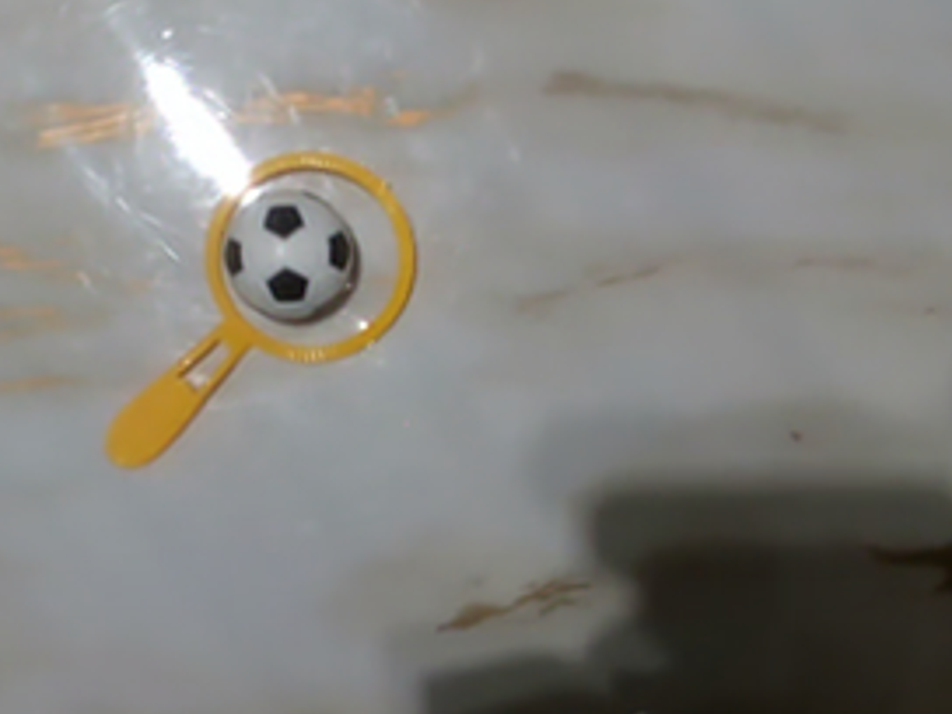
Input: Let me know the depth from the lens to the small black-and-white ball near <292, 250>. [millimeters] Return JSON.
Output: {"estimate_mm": 421}
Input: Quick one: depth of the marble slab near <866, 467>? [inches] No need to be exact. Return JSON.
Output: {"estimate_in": 18}
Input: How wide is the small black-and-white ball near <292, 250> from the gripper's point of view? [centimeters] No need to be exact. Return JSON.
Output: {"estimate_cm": 4}
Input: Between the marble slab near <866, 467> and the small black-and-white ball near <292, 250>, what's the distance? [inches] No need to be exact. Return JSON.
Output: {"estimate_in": 7}
